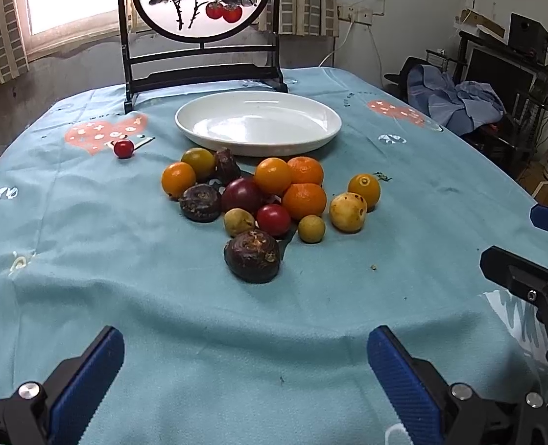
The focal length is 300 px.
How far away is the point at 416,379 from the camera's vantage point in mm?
73

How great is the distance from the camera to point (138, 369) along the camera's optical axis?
165mm

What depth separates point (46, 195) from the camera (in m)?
0.306

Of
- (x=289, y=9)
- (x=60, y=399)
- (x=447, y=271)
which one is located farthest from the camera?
(x=289, y=9)

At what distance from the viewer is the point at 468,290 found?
23.7 cm

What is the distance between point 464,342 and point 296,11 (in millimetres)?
1182

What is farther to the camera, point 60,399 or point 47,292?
point 47,292

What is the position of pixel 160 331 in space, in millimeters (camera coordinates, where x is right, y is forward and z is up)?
(-78, 187, -75)

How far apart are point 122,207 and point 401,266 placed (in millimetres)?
291

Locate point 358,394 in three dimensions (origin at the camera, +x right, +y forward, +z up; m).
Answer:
(0.056, 0.162, -0.106)

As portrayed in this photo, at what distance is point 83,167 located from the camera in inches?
14.18

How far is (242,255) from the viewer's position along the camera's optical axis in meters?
0.230

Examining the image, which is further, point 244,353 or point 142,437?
point 244,353

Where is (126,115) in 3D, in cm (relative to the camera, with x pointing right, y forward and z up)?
(-28.0, 50.8, 21.4)

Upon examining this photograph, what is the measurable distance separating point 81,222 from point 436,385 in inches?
13.01

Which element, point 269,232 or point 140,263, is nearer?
point 140,263

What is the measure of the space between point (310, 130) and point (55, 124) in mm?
515

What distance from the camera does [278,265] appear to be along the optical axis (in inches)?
9.35

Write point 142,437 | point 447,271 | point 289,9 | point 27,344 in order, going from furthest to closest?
1. point 289,9
2. point 447,271
3. point 27,344
4. point 142,437

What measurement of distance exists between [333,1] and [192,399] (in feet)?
4.428

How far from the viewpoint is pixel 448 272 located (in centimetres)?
25.4

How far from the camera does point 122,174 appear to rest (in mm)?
351

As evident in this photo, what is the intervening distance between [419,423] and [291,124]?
47.4 cm
